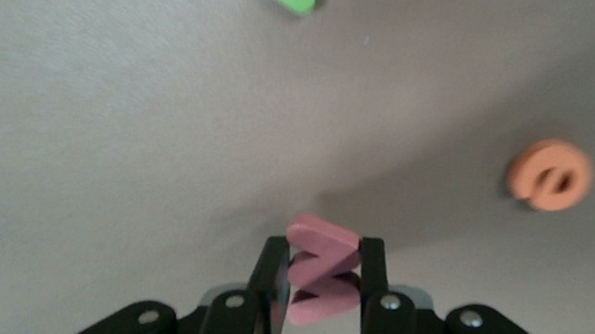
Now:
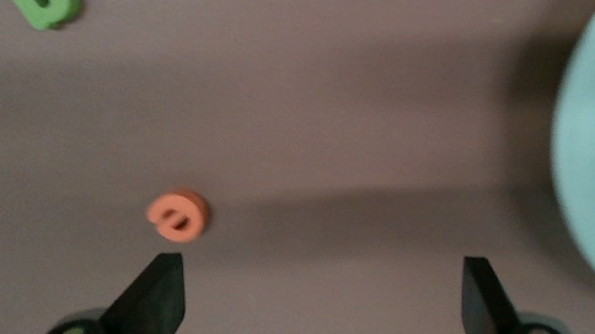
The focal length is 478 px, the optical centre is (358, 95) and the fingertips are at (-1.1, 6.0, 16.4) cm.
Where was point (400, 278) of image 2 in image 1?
out of view
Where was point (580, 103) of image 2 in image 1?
out of view
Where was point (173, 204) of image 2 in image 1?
[547, 161]
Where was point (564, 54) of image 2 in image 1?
out of view
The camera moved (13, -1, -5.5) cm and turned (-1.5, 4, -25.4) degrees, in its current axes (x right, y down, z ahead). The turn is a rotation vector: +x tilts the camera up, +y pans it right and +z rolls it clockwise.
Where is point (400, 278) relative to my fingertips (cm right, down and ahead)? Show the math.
In image 1: out of view, so can't triangulate
Depth ≈ 24.2 cm
Right of the camera = (x - centre x) * depth / focal length = (400 - 358) * 24.2 / 478 = 2.1 cm
Down from the camera = (y - centre y) * depth / focal length = (278 - 95) * 24.2 / 478 = 9.3 cm
Offset = (right, down, depth) - fingertips = (2.1, 9.3, 24.2) - (-1.1, 6.0, 16.4) = (3.2, 3.3, 7.8) cm
Would the fingertips close on that exact spot? no
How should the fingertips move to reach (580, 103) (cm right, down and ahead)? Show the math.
In image 1: out of view, so can't triangulate
Depth ≈ 19.9 cm
Right of the camera = (x - centre x) * depth / focal length = (580 - 358) * 19.9 / 478 = 9.2 cm
Down from the camera = (y - centre y) * depth / focal length = (103 - 95) * 19.9 / 478 = 0.3 cm
Offset = (right, down, depth) - fingertips = (9.2, 0.3, 19.9) - (-1.1, 6.0, 16.4) = (10.3, -5.7, 3.5) cm
Would the fingertips close on that exact spot? no
